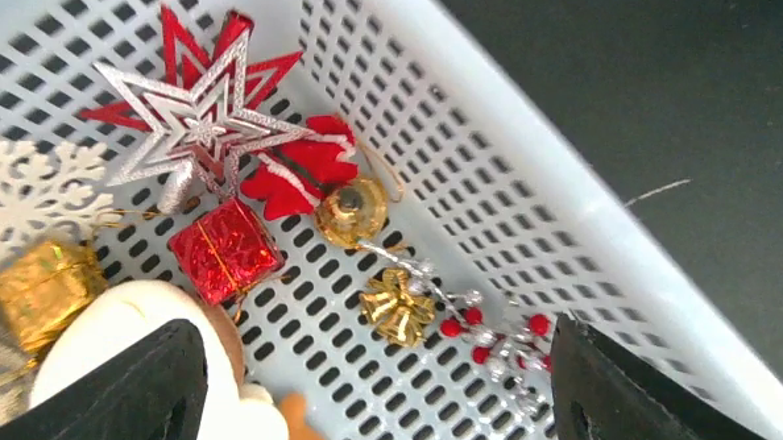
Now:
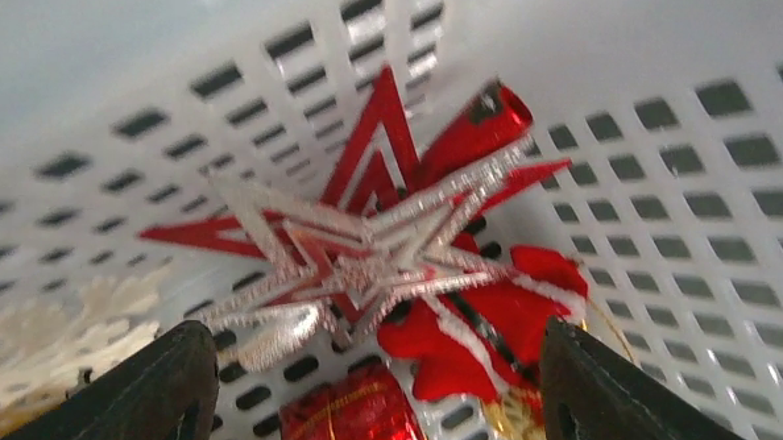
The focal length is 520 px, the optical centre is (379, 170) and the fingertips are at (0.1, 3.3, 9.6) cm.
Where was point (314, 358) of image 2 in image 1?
[198, 199]
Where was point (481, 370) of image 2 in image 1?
[298, 193]
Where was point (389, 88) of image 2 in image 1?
[171, 18]
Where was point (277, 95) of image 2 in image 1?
[113, 20]
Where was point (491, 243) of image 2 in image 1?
[293, 113]
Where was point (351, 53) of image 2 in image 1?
out of view
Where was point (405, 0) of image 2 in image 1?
out of view
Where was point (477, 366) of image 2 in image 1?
[295, 191]
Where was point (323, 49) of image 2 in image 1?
out of view
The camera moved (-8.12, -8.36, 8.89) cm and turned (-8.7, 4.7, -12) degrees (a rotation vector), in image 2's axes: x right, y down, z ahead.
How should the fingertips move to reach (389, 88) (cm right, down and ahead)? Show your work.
In image 1: (171, 18)
Lens distortion: small
With the camera's turn undone = (171, 18) rotated by (8.7, -4.7, 12) degrees = (153, -130)
Parallax in x = 153 - 389 = -236 px
Pixels from centre = 153 - 379 = -226 px
Depth = (focal length * move right - pixels from centre * move ahead) / parallax = (520 * (-8.12) - (-226) * 8.89) / (-236) = (-4222.4 - (-2009.14)) / (-236) = -2213.26 / (-236) = 9.4 cm
Right of the camera = (x - centre x) * depth / focal length = (389 - 379) * 9.4 / 520 = 0.2 cm
Down from the camera = (y - centre y) * depth / focal length = (88 - 170) * 9.4 / 520 = -1.5 cm
Offset = (right, down, depth) - fingertips = (0.2, -1.5, 9.4) - (0.1, 3.3, 9.6) = (0.1, -4.8, -0.2) cm
Between the fingers? no
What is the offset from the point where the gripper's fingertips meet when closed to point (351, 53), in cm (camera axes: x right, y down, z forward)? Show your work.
In image 1: out of view, so can't triangulate
Depth by eye: about 8.6 cm
Right of the camera = (x - centre x) * depth / focal length = (351 - 379) * 8.6 / 520 = -0.5 cm
Down from the camera = (y - centre y) * depth / focal length = (53 - 170) * 8.6 / 520 = -1.9 cm
Offset = (right, down, depth) - fingertips = (-0.5, -1.9, 8.6) - (0.1, 3.3, 9.6) = (-0.6, -5.2, -1.0) cm
Between the fingers? no
